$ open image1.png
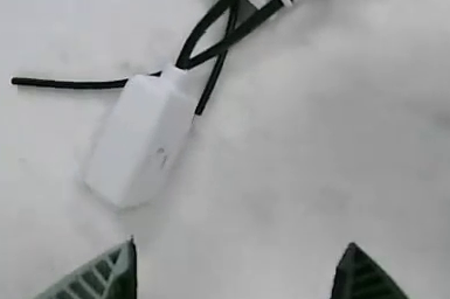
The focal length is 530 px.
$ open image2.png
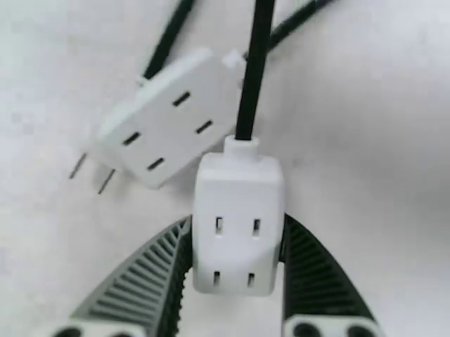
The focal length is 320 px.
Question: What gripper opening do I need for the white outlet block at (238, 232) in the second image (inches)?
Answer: 1.2

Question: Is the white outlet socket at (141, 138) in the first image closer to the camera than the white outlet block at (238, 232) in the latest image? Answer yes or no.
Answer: No

